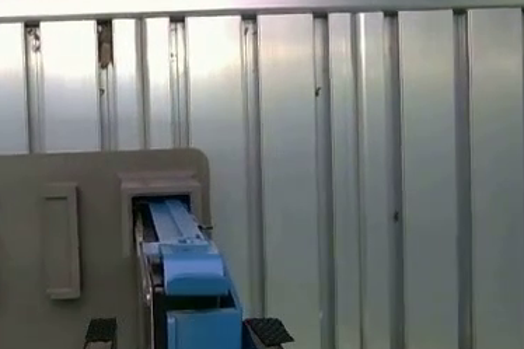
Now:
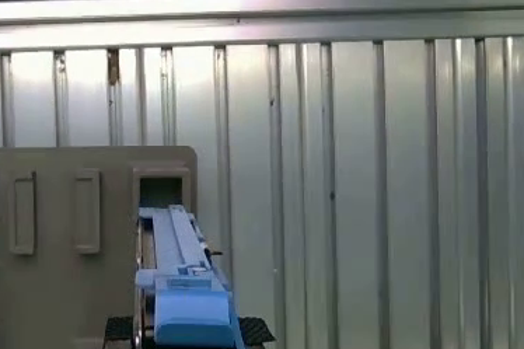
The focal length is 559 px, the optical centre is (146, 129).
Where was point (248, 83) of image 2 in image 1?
[287, 66]
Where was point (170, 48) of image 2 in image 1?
[181, 19]
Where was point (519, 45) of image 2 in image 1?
out of view
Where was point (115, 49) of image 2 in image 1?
[108, 20]
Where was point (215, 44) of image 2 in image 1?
[242, 13]
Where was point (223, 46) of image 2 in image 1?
[253, 17]
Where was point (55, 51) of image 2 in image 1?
[26, 22]
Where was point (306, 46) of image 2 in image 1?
[364, 17]
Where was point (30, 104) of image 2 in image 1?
out of view
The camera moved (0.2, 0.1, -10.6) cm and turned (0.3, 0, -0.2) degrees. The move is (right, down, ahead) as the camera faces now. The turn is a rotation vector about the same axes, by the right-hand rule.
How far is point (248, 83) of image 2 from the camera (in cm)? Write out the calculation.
Match in image 1: (287, 66)
Lens distortion: small
Without the rotation = (287, 66) rotated by (-0.3, 0, 0.2) degrees = (287, 69)
Shift in x = 287 - 248 = 39 px
Pixels from centre = 287 - 146 = 141 px
Depth = (focal length * move right - pixels from centre * move ahead) / shift = (559 * 0.2 - 141 * (-10.6)) / 39 = (111.8 - (-1494.6)) / 39 = 1606.4 / 39 = 41.2 cm
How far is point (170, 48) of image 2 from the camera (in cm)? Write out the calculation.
Match in image 1: (181, 19)
Lens distortion: small
Without the rotation = (181, 19) rotated by (-0.3, 0, 0.2) degrees = (181, 22)
Shift in y = 22 - 48 = -26 px
Pixels from centre = 22 - 129 = -107 px
Depth = (focal length * move down - pixels from centre * move ahead) / shift = (559 * 0.1 - (-107) * (-10.6)) / (-26) = (55.9 - 1134.2) / (-26) = -1078.3 / (-26) = 41.5 cm
